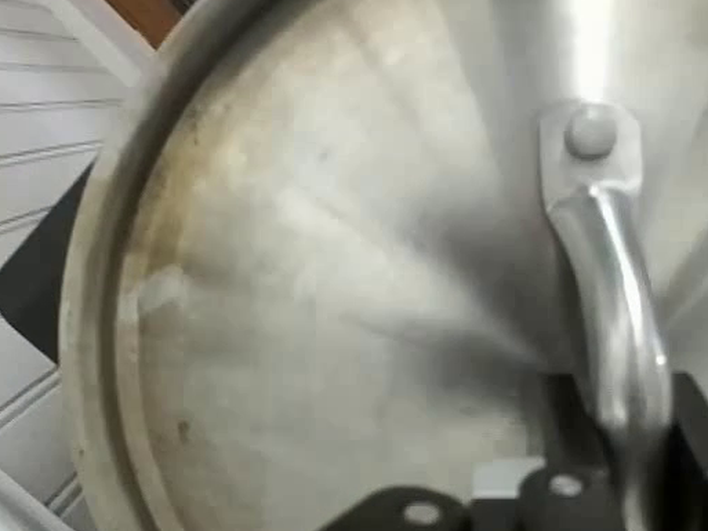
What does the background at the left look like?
White panels with grooved lines
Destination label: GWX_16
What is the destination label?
The destination label is GWX_16.
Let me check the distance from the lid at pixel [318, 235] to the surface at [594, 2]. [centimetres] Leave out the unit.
6.3
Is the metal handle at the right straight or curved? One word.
Curved
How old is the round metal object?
The photo can't show how old it is.
